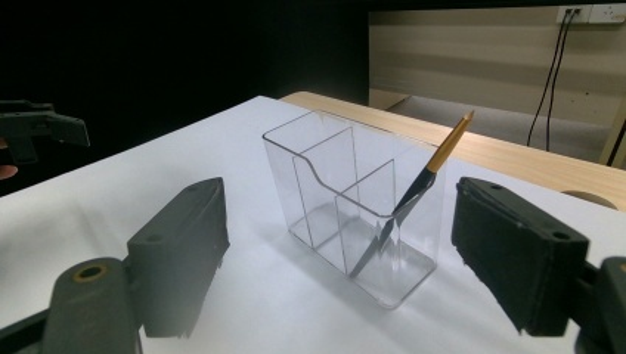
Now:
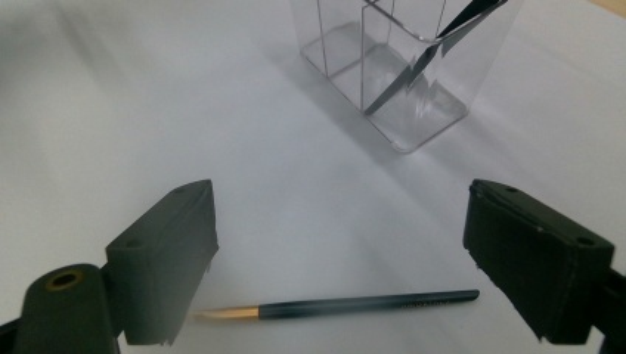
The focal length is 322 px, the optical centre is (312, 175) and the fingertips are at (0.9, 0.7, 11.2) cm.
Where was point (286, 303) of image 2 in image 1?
out of view
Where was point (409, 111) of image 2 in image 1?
[387, 269]
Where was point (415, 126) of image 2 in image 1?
[395, 282]
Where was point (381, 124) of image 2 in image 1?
[365, 284]
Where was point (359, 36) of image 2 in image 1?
[335, 213]
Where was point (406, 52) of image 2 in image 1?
[374, 223]
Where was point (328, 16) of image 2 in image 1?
[309, 200]
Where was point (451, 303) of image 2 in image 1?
out of view
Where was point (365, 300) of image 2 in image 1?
out of view
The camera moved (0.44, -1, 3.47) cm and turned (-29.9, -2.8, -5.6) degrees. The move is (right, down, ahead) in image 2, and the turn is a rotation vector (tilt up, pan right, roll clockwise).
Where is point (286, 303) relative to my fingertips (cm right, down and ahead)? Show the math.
In image 1: out of view, so can't triangulate
Depth ≈ 16.4 cm
Right of the camera = (x - centre x) * depth / focal length = (286 - 312) * 16.4 / 322 = -1.3 cm
Down from the camera = (y - centre y) * depth / focal length = (303 - 175) * 16.4 / 322 = 6.5 cm
From the fingertips = (right, down, depth) - fingertips = (-1.3, 6.5, 16.4) - (0.9, 0.7, 11.2) = (-2.2, 5.8, 5.2) cm
Would the fingertips close on that exact spot? no
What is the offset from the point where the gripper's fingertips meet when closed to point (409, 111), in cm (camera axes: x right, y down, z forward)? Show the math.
In image 1: (387, 269)
Lens distortion: small
Corrected for the turn = (387, 269) rotated by (29.9, 2.8, 5.6) degrees = (401, 105)
Shift in x = 401 - 409 = -8 px, too small to triangulate
Depth ≈ 16.6 cm
Right of the camera = (x - centre x) * depth / focal length = (409 - 312) * 16.6 / 322 = 5.0 cm
Down from the camera = (y - centre y) * depth / focal length = (111 - 175) * 16.6 / 322 = -3.3 cm
From the fingertips = (right, down, depth) - fingertips = (5.0, -3.3, 16.6) - (0.9, 0.7, 11.2) = (4.1, -4.0, 5.4) cm
Would the fingertips close on that exact spot? no
